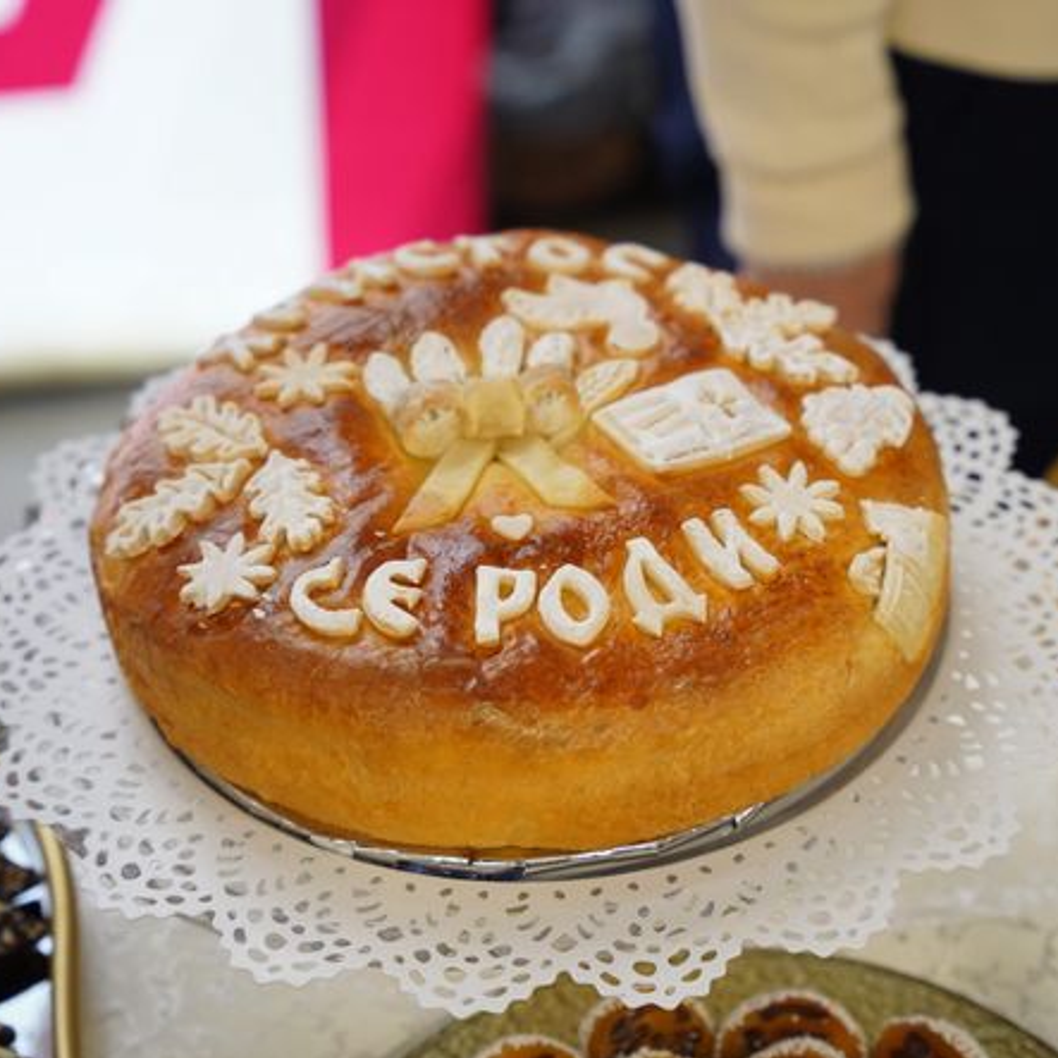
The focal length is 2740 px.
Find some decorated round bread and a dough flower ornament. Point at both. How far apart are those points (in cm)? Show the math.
Decorated round bread: at (521, 548), depth ≈ 88.4 cm
Dough flower ornament: at (493, 414), depth ≈ 91.4 cm
Offset in the image plane ≈ 4.6 cm
Depth offset = 91.4 − 88.4 = 3.0 cm
Straight-line distance = √(offset in the image plane² + depth offset²) = √(4.6² + 3.0²) = 5.5 cm
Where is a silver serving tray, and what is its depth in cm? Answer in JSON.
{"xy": [619, 853], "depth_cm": 87.1}
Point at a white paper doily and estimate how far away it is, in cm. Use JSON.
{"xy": [557, 920], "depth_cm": 85.4}
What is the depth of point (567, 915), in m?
0.85
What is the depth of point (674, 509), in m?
0.90
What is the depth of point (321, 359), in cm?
96.6
